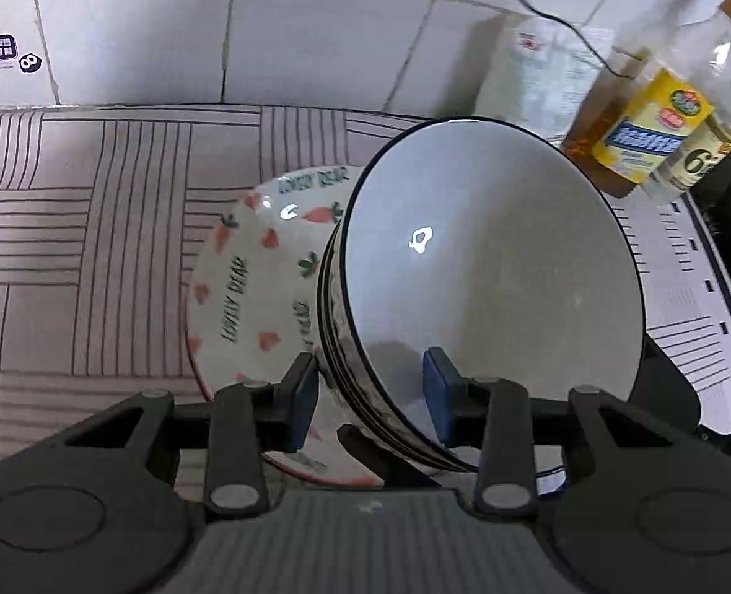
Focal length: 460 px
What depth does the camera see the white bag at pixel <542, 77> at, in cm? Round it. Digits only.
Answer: 33
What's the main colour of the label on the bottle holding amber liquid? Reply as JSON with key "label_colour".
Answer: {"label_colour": "yellow"}
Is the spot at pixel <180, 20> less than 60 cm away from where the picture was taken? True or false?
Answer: True
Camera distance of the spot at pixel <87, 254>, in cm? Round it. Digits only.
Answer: 27
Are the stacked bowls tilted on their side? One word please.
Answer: Yes
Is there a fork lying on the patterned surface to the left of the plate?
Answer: No, there's no fork there.
